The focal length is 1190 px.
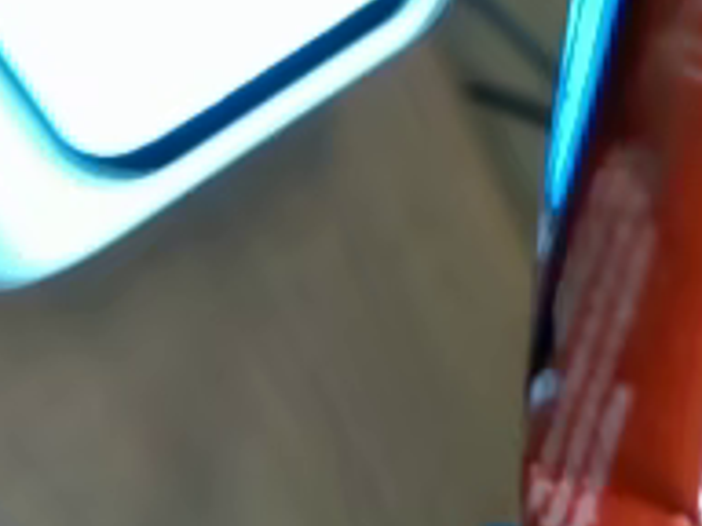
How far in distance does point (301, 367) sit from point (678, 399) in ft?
0.948

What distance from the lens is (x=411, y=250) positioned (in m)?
0.372

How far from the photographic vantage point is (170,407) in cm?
32.8

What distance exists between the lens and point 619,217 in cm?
6.6

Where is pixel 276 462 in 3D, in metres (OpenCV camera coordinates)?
(-0.019, 0.056, 0.351)

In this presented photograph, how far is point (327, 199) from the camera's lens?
350 mm

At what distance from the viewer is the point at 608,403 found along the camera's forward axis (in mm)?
67

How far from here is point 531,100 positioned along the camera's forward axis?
366 millimetres

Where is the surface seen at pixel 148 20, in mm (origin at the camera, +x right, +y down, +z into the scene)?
(-37, -46, 227)

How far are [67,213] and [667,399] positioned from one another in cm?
18.3

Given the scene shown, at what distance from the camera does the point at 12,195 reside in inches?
9.02

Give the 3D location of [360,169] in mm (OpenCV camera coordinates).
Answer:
(4, -28, 356)

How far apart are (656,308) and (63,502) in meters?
0.267

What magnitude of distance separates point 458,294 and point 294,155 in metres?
0.079

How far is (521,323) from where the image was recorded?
1.330ft

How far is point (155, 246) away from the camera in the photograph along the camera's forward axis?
31.8 cm

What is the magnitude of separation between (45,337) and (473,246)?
0.142 meters

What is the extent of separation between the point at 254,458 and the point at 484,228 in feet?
0.346

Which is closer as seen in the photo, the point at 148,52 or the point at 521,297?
the point at 148,52
